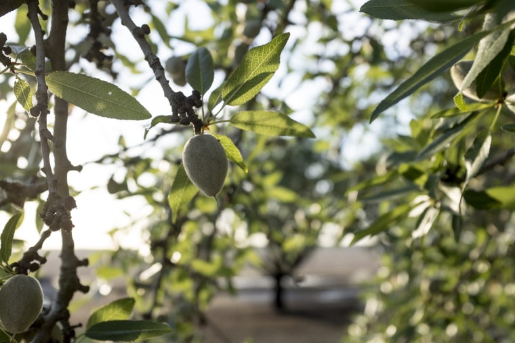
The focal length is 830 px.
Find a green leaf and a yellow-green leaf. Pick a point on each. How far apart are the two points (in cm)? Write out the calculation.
Green leaf: at (428, 72), depth ≈ 43.2 cm
Yellow-green leaf: at (96, 96), depth ≈ 47.3 cm
Difference across the image ≈ 18.1 cm
Depth difference = 47.3 − 43.2 = 4.1 cm
Total distance = √(difference across the image² + depth difference²) = √(18.1² + 4.1²) = 18.6 cm
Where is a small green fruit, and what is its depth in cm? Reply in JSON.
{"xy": [205, 163], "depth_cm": 45.8}
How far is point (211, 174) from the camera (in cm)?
46.1
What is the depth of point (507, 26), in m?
0.402
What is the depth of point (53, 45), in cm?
51.9
